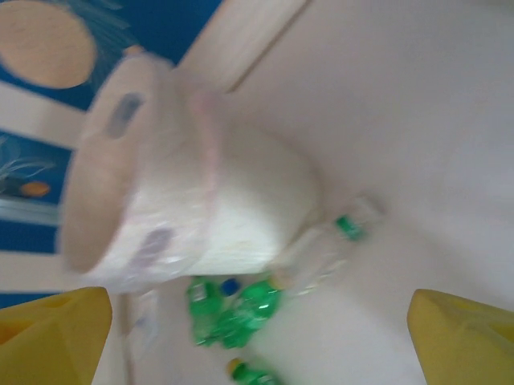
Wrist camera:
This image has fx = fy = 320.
I'm trying to figure out which is farther from the gripper's fingertips, the green bottles near <234, 310> or the green-capped bottle near <330, 241>. Which is it?
green bottles

which object is closer to the fingertips, the blurred bin near <161, 201> or the lone green bottle near <252, 373>? just the name please.
blurred bin

